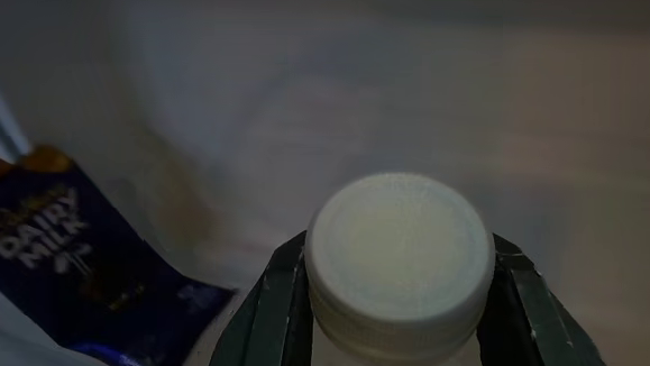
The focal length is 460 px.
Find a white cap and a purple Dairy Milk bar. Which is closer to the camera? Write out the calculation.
White cap: pixel (397, 252), depth ≈ 8.2 cm
Purple Dairy Milk bar: pixel (67, 263), depth ≈ 16.1 cm
Depths: 8.2 < 16.1
Answer: white cap
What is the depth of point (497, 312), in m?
0.080
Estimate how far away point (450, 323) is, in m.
0.076
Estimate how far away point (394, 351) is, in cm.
7.8
